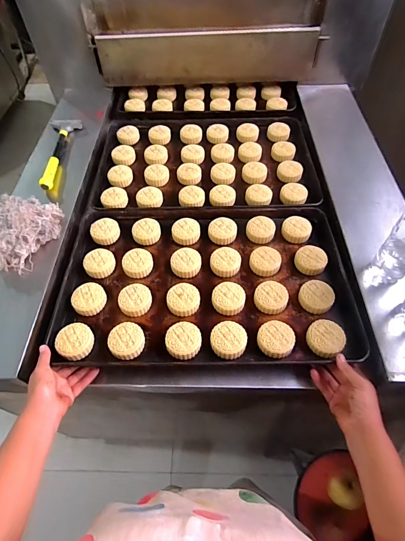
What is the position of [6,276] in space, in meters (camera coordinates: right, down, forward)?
(-0.420, 0.014, 0.680)

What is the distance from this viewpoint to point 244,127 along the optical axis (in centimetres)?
99.2

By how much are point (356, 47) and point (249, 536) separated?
1288 mm

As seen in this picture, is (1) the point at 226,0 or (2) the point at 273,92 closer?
(1) the point at 226,0

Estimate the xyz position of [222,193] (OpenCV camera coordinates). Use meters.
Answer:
(0.052, -0.197, 0.823)

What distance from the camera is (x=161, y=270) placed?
72.6cm

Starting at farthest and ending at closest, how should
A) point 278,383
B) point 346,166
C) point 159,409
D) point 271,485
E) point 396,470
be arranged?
point 271,485, point 346,166, point 159,409, point 278,383, point 396,470

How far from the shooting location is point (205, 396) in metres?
0.71

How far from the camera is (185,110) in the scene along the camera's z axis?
1069 millimetres

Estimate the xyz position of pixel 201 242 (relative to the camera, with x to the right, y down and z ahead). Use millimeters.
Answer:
(-2, -68, 776)

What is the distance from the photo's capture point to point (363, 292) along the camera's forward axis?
2.185 ft

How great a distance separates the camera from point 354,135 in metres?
0.96

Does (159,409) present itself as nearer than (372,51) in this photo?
Yes

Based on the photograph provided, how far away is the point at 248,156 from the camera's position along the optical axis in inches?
37.07

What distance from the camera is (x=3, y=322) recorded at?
64.3 centimetres

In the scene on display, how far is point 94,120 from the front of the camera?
42.92 inches

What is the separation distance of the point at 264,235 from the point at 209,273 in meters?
0.16

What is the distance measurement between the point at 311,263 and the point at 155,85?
850 mm

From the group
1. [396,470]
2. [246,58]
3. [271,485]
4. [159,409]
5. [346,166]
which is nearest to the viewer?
[396,470]

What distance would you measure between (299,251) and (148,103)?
78.6cm

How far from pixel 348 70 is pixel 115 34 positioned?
2.517 ft

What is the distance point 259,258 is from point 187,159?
1.337ft

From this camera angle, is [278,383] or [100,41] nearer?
[278,383]
